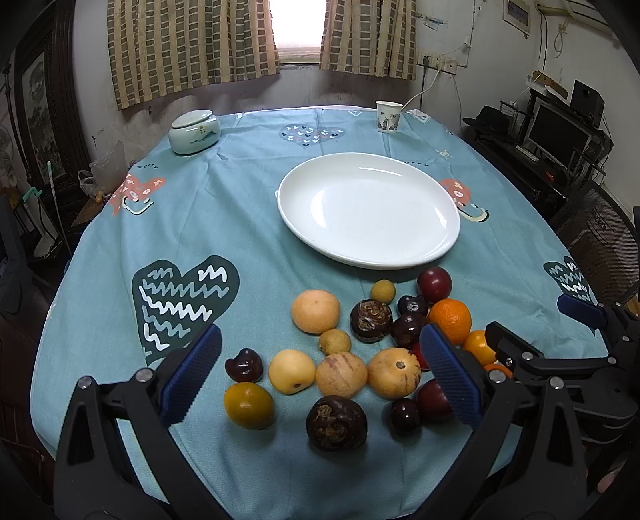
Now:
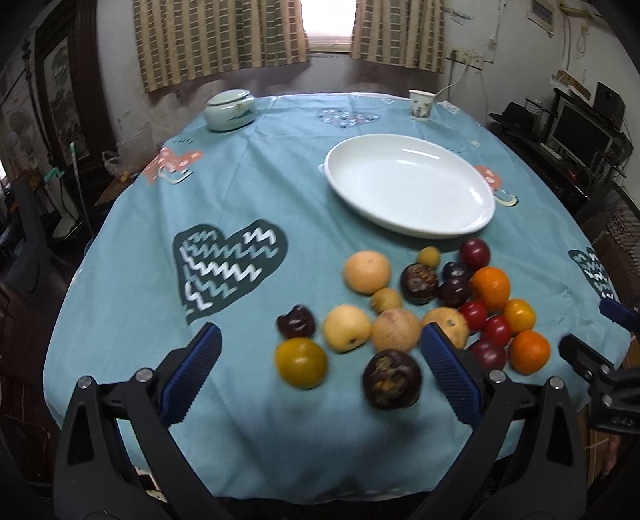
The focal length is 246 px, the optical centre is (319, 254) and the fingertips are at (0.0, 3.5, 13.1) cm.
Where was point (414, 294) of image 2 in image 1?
[364, 333]
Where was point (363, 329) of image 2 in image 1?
[306, 374]
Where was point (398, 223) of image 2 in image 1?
[350, 257]
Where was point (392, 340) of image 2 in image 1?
[334, 387]
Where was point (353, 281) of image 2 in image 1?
[299, 322]
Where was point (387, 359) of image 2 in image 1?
[327, 407]
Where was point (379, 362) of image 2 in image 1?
[321, 409]
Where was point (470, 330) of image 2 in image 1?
[421, 371]
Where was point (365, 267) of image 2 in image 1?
[311, 309]
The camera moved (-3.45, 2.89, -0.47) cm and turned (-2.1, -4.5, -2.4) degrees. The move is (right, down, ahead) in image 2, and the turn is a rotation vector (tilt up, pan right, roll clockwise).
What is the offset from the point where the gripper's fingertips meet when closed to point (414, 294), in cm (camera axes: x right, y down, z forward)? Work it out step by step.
Same point in image 1: (364, 333)
Lens distortion: too large to triangulate
Depth ≈ 21.4 cm
Right of the camera ≈ 8.7 cm
Down from the camera ≈ 3.7 cm
From the fingertips = (right, down, depth) − fingertips = (8.7, 3.7, 21.4) − (0.0, 3.5, 13.1) = (8.7, 0.2, 8.3) cm
Between the fingers? no
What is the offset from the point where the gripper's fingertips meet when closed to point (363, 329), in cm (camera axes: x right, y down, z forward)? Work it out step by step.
Same point in image 1: (306, 374)
Lens distortion: too large to triangulate
Depth ≈ 18.4 cm
Right of the camera ≈ 3.4 cm
Down from the camera ≈ 5.9 cm
From the fingertips = (right, down, depth) − fingertips = (3.4, 5.9, 18.4) − (0.0, 3.5, 13.1) = (3.4, 2.4, 5.3) cm
Between the fingers? no
